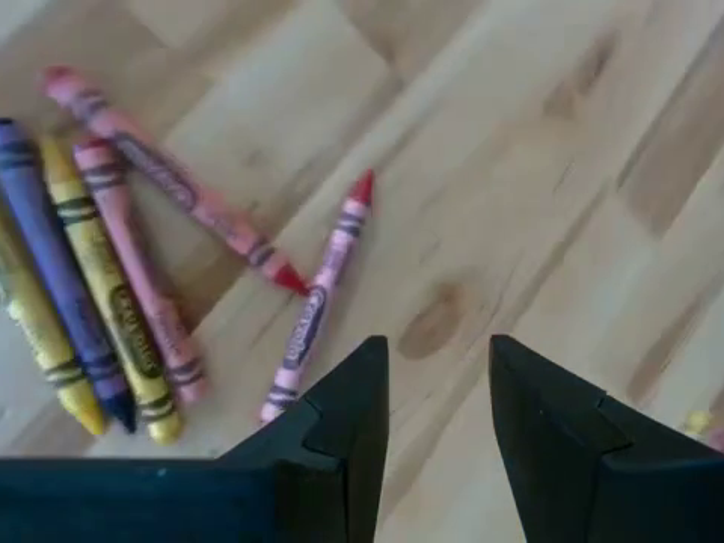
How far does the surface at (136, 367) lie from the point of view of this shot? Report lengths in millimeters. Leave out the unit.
148
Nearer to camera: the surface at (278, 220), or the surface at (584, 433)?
surface at (584, 433)
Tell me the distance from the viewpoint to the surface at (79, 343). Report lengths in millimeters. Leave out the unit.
143
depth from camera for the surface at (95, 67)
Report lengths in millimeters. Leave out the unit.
144
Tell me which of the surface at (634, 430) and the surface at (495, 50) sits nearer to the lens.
surface at (634, 430)
